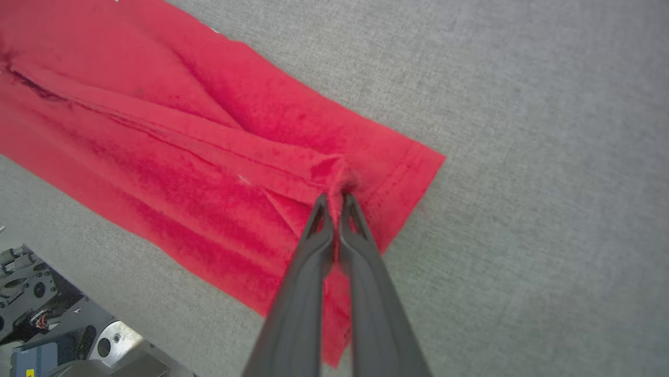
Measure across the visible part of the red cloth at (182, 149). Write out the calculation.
Real span ≈ 13.5 cm
Endpoints: (136, 233), (243, 43)
Span in the image = sqrt((243 - 136)^2 + (233 - 43)^2) = 218 px
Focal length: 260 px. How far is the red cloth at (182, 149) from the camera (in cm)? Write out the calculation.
Distance = focal length * real span / span in the image = 260 * 13.5 / 218 = 16.1 cm
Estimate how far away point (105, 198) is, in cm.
15.9
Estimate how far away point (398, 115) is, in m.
0.140
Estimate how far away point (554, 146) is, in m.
0.129
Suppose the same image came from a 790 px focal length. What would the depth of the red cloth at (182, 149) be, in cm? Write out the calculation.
Distance = focal length * real span / span in the image = 790 * 13.5 / 218 = 48.9 cm
